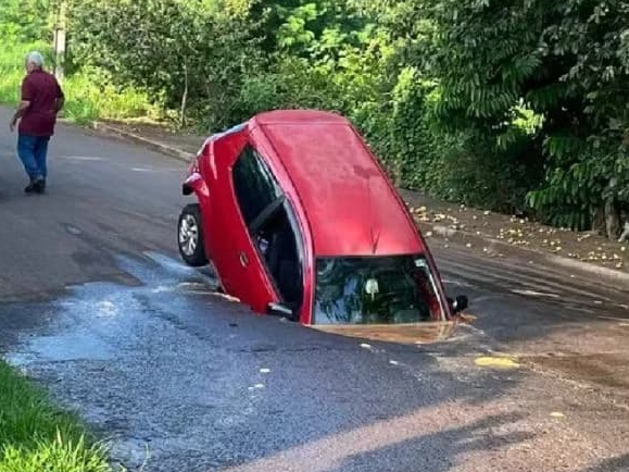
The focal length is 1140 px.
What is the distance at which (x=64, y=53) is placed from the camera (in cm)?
3221

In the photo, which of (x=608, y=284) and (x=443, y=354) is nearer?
(x=443, y=354)

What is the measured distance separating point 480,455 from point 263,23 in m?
23.7

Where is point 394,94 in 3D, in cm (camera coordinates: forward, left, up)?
(1925, -136, 240)

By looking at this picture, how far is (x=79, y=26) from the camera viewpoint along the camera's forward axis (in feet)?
89.7

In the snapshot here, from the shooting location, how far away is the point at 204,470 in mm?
5170

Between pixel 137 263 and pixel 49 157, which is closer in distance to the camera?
pixel 137 263

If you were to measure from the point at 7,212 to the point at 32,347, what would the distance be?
20.5 ft

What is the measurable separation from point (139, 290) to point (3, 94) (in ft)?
85.7

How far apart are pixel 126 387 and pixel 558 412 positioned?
248 centimetres

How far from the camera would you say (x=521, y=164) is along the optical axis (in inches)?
671

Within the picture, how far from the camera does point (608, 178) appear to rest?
14331mm

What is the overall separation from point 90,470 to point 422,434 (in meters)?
1.91

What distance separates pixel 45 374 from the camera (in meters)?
6.67

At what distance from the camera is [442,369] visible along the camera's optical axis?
7431mm

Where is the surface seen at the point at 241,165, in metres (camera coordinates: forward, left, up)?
(9.88, 0.63, 0.61)

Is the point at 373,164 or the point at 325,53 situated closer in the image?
the point at 373,164

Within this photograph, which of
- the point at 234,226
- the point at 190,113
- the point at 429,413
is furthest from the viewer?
the point at 190,113

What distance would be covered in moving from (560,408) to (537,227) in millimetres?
9277

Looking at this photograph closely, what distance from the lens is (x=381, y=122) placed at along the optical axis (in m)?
19.9

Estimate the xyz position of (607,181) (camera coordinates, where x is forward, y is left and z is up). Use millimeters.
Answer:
(14527, -3756, 703)

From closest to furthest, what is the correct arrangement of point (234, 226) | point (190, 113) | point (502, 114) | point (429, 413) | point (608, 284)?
point (429, 413)
point (234, 226)
point (608, 284)
point (502, 114)
point (190, 113)

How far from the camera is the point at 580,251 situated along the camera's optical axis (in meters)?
14.1
